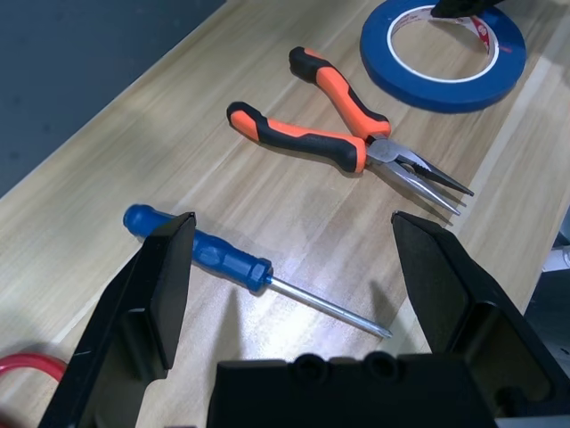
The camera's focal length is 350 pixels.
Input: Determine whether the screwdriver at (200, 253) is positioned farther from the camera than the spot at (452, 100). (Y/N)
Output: N.
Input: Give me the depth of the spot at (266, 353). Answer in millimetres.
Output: 194
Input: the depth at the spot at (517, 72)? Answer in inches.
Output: 10.3
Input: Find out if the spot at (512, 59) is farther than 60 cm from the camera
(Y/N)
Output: N.
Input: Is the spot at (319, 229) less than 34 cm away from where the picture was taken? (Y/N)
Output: Y.
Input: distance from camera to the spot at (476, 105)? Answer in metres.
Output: 0.255
